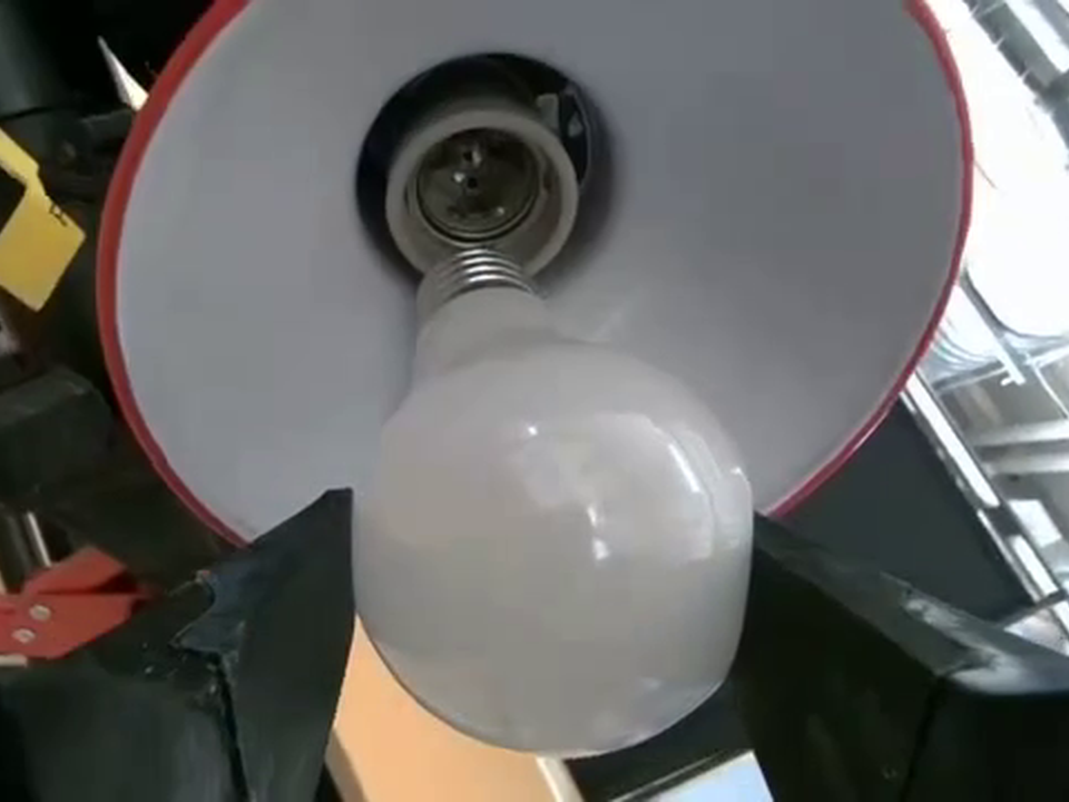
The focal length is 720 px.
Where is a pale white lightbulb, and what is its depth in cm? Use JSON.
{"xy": [553, 546], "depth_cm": 8.4}
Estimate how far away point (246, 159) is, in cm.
11.6
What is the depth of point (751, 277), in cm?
15.3
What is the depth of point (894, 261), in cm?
13.4
